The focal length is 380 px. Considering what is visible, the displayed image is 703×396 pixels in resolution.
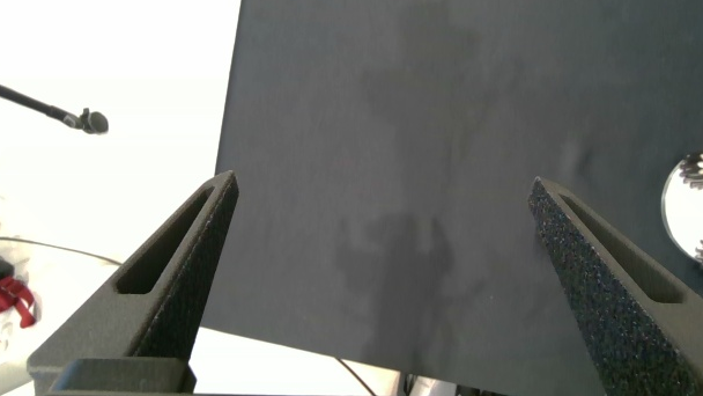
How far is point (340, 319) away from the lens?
1.497 feet

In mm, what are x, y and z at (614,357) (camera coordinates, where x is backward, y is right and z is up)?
(-83, 59, -35)

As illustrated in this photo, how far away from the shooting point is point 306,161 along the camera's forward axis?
46.6cm

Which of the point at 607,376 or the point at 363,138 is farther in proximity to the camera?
the point at 363,138

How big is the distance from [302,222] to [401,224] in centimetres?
12.2

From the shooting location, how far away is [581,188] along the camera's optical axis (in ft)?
1.382

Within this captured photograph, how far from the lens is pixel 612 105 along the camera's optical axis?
0.419 meters

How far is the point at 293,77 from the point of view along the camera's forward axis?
470 millimetres

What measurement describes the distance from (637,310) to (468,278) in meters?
0.376

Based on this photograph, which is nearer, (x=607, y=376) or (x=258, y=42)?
(x=607, y=376)

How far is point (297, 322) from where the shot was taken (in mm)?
464

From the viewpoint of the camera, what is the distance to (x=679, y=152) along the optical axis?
0.408 m

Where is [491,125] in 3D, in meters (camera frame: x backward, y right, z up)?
(-0.436, 0.164, 0.084)

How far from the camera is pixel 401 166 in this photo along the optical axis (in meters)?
0.450

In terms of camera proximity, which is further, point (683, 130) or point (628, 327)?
point (683, 130)

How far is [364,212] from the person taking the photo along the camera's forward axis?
455mm

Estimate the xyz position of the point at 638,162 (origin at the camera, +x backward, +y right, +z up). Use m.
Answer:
(-0.414, 0.321, 0.039)

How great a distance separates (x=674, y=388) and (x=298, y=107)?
446 millimetres

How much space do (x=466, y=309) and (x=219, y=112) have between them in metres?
0.391

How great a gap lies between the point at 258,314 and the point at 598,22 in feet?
1.738
